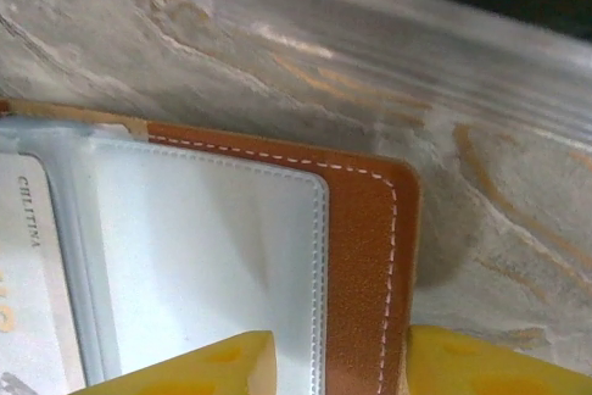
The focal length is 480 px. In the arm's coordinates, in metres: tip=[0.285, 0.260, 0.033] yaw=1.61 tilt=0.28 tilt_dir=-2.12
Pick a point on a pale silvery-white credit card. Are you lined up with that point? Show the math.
Pale silvery-white credit card: at (11, 343)
Where the gripper would land: (345, 339)
Gap right in the image ~ -0.091 m
Gap up in the image ~ -0.016 m
Image right, in the arm's axes = (cos(yaw), sin(yaw)) = (cos(1.61), sin(1.61)) = (-0.039, 0.999)
Image up, in the arm's axes = (-sin(yaw), cos(yaw)) = (-0.999, -0.039)
Move = gap right * image right + gap up * image up = -0.091 * (-0.039, 0.999) + (-0.016) * (-0.999, -0.039) = (0.020, -0.090) m
Target = tip + move = (0.285, 0.260) + (0.020, -0.090) = (0.305, 0.170) m
Distance to move = sqrt(0.020**2 + (-0.090)**2) = 0.092 m
Lined up (within 0.02 m)? 0.092 >= 0.02, so no
